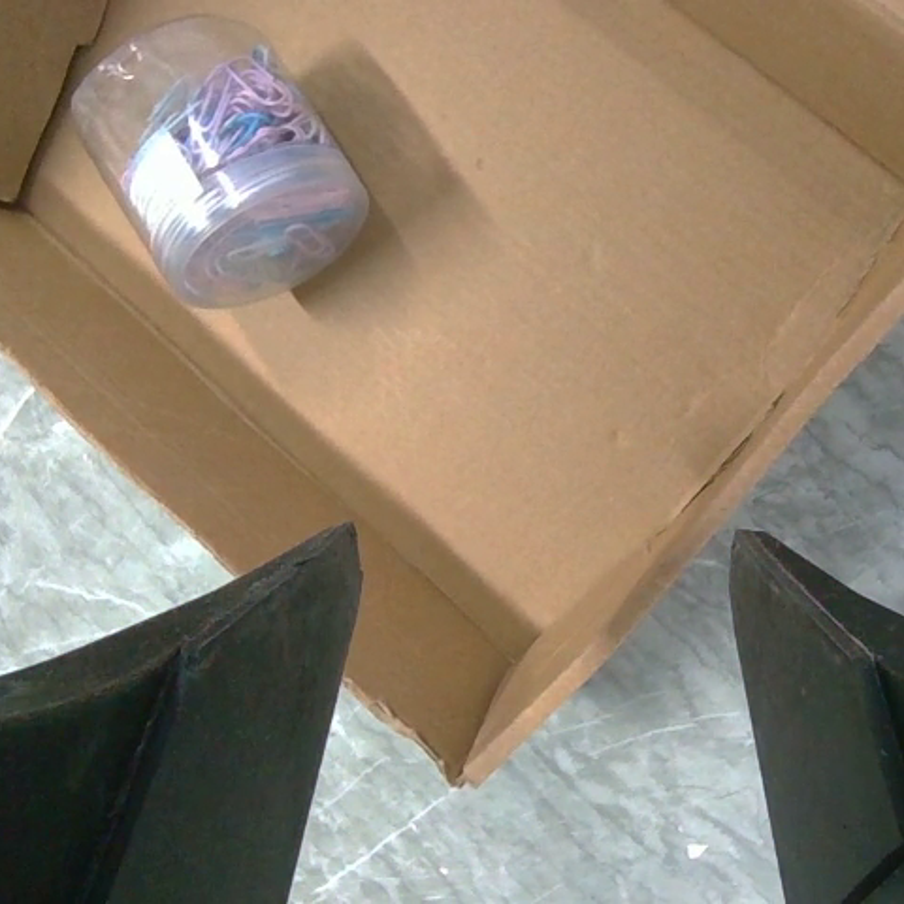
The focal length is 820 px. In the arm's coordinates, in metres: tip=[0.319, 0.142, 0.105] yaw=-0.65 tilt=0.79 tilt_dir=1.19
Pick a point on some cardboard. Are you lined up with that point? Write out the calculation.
Cardboard: pixel (686, 179)
Where the gripper would land if lowered straight down: (642, 475)
Gap right in the image ≈ 0.012 m
Gap up in the image ≈ 0.083 m
Image right, in the arm's axes = (cos(yaw), sin(yaw)) = (cos(-0.65), sin(-0.65)) = (0.796, -0.605)
Image up, in the arm's axes = (-sin(yaw), cos(yaw)) = (0.605, 0.796)
Move = gap right × image right + gap up × image up = 0.012 × (0.796, -0.605) + 0.083 × (0.605, 0.796) = (0.060, 0.059) m
Target = tip + move = (0.319, 0.142) + (0.060, 0.059) = (0.379, 0.201) m
Distance to move = √(0.060² + 0.059²) = 0.084 m
Lined up (within 0.02 m)? 0.084 ≥ 0.02, so no
